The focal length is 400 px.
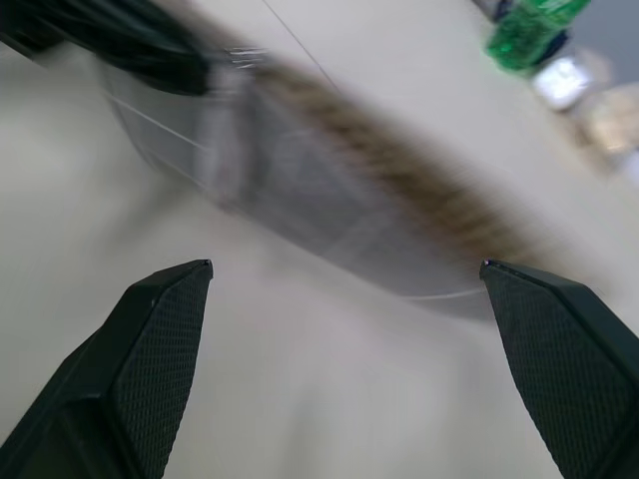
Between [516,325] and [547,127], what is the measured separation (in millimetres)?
438

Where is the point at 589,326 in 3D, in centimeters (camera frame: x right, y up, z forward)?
(4.6, -1.5, 6.5)

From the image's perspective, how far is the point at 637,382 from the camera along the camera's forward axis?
0.183 feet

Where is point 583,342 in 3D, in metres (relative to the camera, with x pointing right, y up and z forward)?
(0.044, -0.017, 0.064)

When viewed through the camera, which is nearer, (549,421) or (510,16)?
(549,421)

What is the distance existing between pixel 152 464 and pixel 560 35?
0.565 metres

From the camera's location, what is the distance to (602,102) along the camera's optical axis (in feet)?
1.321

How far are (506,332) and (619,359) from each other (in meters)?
0.031

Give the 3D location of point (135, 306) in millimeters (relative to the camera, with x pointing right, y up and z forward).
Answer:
(-31, -12, 69)

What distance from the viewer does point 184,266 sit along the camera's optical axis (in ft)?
0.308

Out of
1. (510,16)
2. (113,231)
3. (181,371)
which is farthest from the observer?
(510,16)

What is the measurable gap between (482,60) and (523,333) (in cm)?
47.2

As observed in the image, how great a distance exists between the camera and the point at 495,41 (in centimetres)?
45.8

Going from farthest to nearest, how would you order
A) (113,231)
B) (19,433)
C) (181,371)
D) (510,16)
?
(510,16)
(113,231)
(181,371)
(19,433)

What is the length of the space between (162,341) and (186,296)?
0.015 metres

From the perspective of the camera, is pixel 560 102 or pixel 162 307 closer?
pixel 162 307

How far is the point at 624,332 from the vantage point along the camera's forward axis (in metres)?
0.063

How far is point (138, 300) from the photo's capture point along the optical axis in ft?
0.232

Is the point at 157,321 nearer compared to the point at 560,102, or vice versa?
the point at 157,321

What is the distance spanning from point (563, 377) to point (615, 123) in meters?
0.448

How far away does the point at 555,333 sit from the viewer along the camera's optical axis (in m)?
0.071

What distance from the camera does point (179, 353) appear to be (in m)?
0.079

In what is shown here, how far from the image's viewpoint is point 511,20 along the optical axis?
1.427ft
